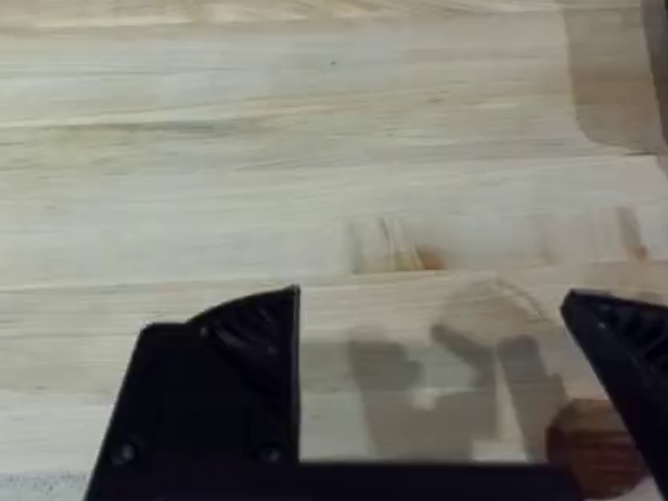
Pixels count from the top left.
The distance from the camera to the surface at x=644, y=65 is 529 millimetres.
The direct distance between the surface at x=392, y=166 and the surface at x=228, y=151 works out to 138 millimetres.
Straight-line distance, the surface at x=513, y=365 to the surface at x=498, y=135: 192 millimetres.
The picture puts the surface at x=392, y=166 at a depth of 494 millimetres.
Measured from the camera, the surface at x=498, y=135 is 506 millimetres away.
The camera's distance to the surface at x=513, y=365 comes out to 462 millimetres.
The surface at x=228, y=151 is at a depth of 489 millimetres.
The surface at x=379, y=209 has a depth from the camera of 485 millimetres.
